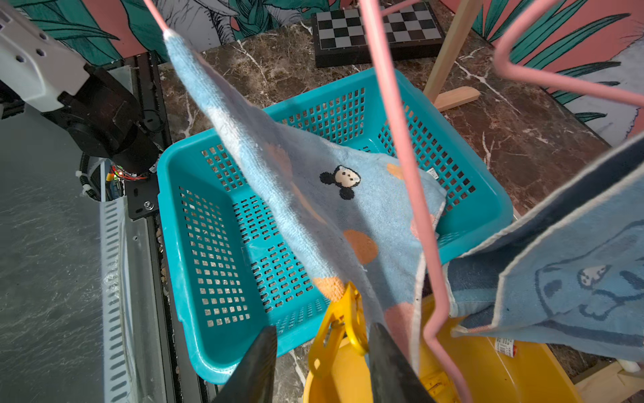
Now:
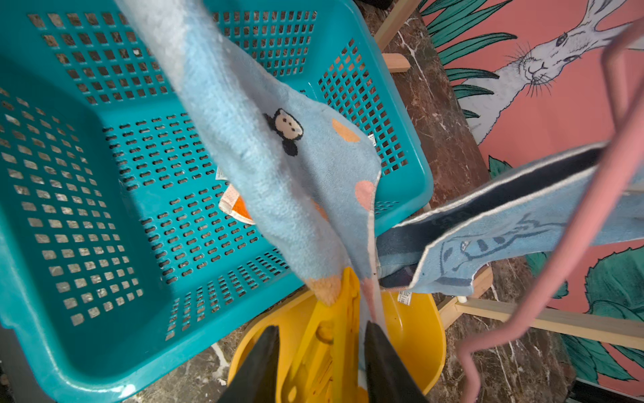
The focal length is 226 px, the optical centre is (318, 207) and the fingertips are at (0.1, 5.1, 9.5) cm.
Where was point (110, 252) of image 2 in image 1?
[231, 284]
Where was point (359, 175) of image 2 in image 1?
[416, 209]
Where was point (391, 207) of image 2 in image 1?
[457, 236]
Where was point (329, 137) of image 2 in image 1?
[383, 179]
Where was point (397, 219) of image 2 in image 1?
[464, 247]
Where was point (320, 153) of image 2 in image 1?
[374, 194]
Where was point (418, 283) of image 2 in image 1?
[505, 321]
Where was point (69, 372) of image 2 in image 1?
[203, 355]
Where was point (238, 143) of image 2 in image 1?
[265, 194]
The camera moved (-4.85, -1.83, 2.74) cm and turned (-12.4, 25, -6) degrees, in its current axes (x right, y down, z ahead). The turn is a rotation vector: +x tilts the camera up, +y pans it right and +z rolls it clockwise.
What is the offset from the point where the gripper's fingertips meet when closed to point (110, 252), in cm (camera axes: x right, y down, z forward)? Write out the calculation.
Same point in image 1: (231, 284)
Lens distortion: small
Corrected for the turn = (231, 284) rotated by (12.4, -25, 6) degrees = (85, 230)
Parallax in x = 85 - 110 = -25 px
Pixels from centre = 85 - 318 = -233 px
Depth = (focal length · move right - pixels from centre · move ahead) / parallax = (226 · (-4.85) - (-233) · 2.74) / (-25) = (-1096.1 - (-638.42)) / (-25) = -457.68 / (-25) = 18.3 cm
Right of the camera ≈ -17.0 cm
Down from the camera ≈ 3.4 cm
From the fingertips = (right, down, depth) - fingertips = (-17.0, 3.4, 18.3) - (0.1, 5.1, 9.5) = (-17.1, -1.7, 8.8) cm
Between the fingers? no
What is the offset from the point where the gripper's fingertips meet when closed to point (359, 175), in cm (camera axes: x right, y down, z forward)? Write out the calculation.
Same point in image 1: (416, 209)
Lens distortion: small
Corrected for the turn = (416, 209) rotated by (12.4, -25, 6) degrees = (314, 165)
Parallax in x = 314 - 359 = -45 px
Pixels from centre = 314 - 318 = -4 px
Depth = (focal length · move right - pixels from centre · move ahead) / parallax = (226 · (-4.85) - (-4) · 2.74) / (-45) = (-1096.1 - (-10.96)) / (-45) = -1085.14 / (-45) = 24.1 cm
Right of the camera ≈ 4.4 cm
Down from the camera ≈ -3.2 cm
From the fingertips = (right, down, depth) - fingertips = (4.4, -3.2, 24.1) - (0.1, 5.1, 9.5) = (4.3, -8.3, 14.6) cm
Between the fingers? no
